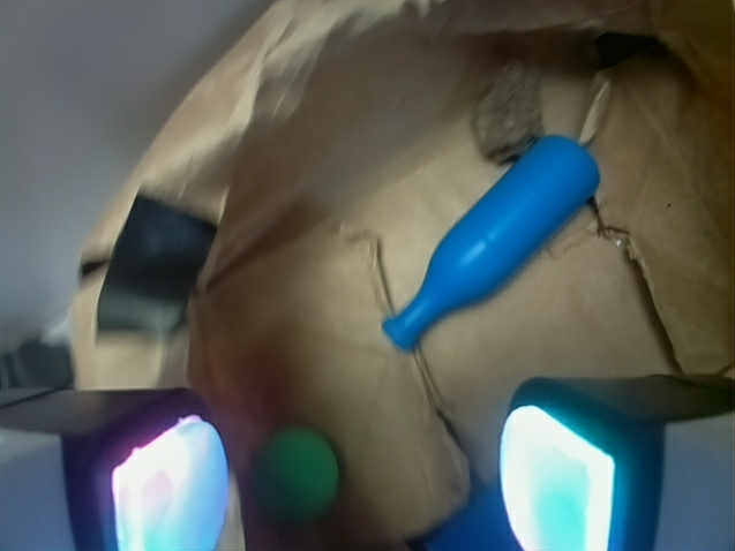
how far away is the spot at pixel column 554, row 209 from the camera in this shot Approx. 157 millimeters.
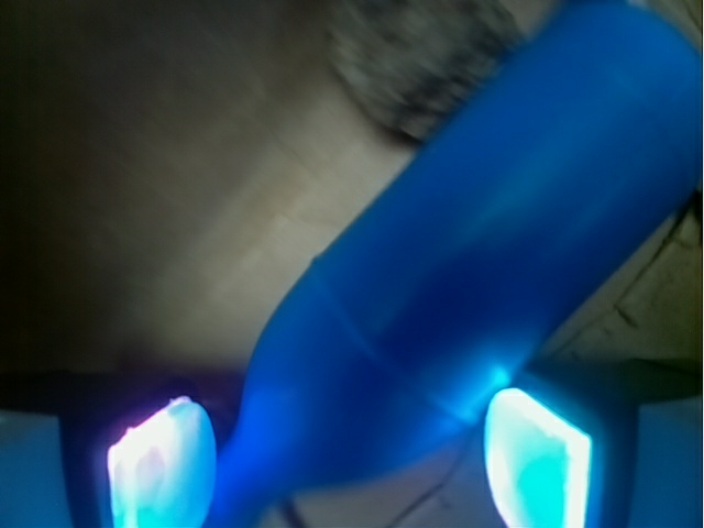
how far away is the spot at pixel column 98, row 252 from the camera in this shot Approx. 80 millimeters.
